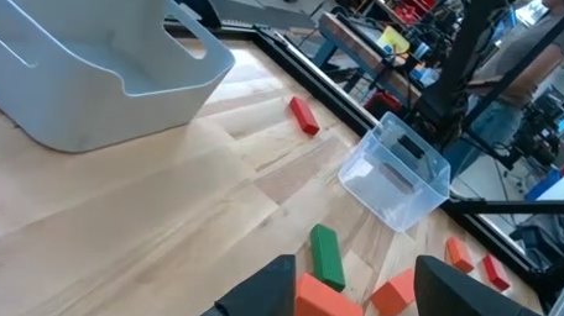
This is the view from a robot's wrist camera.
If the gripper moves 81 mm in the direction it points, is it still short of the orange block near (328, 314), or not?
a. Yes
b. No
a
Left/right offset of the orange block near (328, 314) with respect to the end effector?
Left: 9 mm
